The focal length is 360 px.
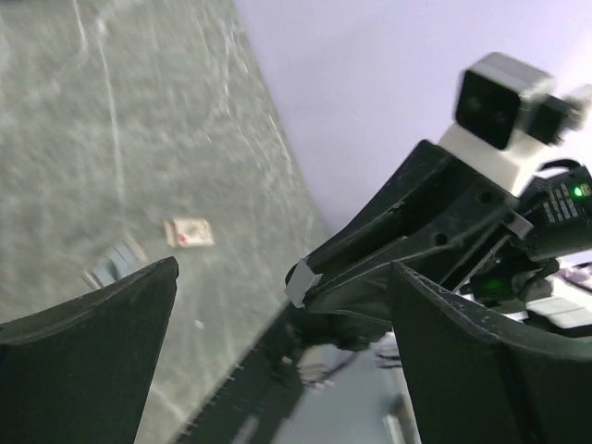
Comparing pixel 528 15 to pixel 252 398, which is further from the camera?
pixel 528 15

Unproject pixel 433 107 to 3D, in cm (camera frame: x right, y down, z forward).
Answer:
(26.2, -22.0, 68.0)

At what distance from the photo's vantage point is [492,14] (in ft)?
1.974

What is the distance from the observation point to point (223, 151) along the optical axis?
1.816 feet

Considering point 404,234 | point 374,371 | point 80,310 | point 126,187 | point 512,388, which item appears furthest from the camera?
point 374,371

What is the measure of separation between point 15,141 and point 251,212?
0.323 meters

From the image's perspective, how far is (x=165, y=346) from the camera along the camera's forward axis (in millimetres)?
373

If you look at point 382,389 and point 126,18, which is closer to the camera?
point 126,18

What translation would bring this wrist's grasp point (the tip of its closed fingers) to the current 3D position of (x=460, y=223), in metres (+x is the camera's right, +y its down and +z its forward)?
(0.095, -0.018, 0.046)

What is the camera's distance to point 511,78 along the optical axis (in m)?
0.190

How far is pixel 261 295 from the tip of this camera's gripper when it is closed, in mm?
400

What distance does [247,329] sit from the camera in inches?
19.28

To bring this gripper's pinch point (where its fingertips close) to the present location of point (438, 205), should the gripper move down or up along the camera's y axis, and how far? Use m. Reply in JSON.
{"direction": "up", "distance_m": 0.029}

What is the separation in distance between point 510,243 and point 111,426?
0.299 metres

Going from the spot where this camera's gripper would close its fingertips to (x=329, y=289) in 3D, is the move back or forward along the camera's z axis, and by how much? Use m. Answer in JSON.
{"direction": "forward", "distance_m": 0.034}

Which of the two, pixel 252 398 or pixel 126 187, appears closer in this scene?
pixel 126 187

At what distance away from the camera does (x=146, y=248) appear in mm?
386

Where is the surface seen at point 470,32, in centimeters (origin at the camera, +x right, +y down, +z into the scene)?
(30.5, -33.2, 62.1)

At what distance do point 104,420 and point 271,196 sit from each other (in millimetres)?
556

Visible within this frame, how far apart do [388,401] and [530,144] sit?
79.3cm

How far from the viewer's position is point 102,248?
1.125 feet

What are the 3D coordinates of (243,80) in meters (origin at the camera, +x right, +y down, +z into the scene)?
(-0.094, -0.267, 0.668)

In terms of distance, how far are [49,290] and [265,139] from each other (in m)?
0.467

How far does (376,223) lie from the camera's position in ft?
0.682

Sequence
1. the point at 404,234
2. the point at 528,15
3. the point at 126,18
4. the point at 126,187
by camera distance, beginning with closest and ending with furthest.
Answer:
the point at 404,234, the point at 126,187, the point at 126,18, the point at 528,15

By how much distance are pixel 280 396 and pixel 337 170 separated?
470mm

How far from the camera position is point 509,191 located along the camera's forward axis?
21.0cm
